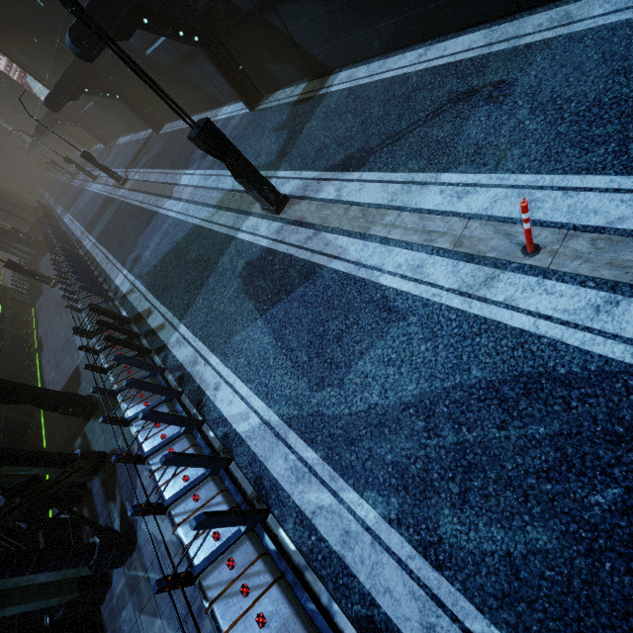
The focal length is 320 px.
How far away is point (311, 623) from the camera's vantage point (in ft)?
11.9

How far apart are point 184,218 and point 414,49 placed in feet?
28.8

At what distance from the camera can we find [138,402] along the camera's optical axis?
23.2 ft

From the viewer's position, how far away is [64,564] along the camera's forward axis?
5.26 m

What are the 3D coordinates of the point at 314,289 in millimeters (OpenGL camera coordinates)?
(-48, 529, -6152)

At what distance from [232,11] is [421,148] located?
8.00 meters

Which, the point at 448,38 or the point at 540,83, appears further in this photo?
the point at 448,38

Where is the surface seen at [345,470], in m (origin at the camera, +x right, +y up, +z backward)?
(0.40, -2.10, -4.32)

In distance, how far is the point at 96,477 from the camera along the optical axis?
25.9 ft

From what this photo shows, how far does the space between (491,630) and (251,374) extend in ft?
15.4

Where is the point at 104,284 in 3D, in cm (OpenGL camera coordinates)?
(-932, 141, -1391)

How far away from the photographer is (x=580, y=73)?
4742mm

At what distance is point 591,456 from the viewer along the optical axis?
3008mm

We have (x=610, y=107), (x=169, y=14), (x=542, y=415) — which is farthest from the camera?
(x=169, y=14)

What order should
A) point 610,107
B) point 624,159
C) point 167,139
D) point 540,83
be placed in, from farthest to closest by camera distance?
point 167,139 > point 540,83 > point 610,107 > point 624,159

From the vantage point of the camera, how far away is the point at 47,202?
148 feet

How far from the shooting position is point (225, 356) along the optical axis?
690 cm

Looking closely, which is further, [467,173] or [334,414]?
[467,173]

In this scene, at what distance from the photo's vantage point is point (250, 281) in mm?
7516

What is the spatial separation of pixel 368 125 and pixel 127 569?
10.5 meters

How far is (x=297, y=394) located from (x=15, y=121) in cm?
8915

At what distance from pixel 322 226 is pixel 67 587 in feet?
26.8

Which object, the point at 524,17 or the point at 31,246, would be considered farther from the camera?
the point at 31,246
